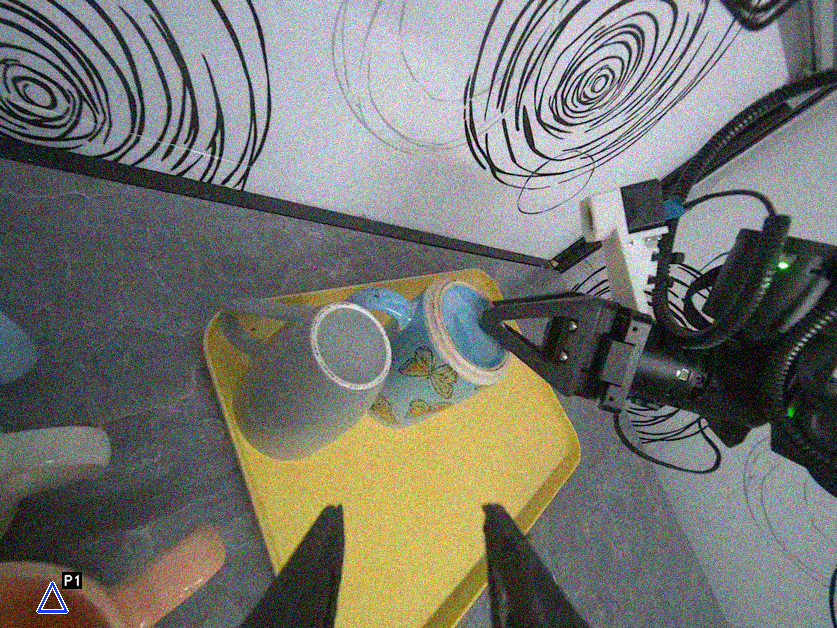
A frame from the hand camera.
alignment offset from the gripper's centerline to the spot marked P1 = 12 centimeters to the left, then 4 centimeters down
